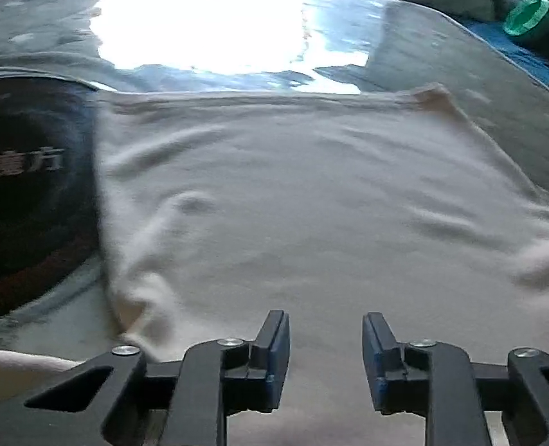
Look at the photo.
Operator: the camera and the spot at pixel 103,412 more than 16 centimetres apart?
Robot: No
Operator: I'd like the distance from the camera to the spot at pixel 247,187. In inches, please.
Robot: 10.3 inches, roughly.
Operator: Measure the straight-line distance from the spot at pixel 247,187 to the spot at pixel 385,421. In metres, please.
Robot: Somewhere around 0.144 metres.
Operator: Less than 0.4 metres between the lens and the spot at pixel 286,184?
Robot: Yes
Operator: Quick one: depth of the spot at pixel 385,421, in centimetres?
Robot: It's roughly 17.1 centimetres from the lens.
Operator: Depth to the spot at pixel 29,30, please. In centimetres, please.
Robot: Close to 38.8 centimetres.
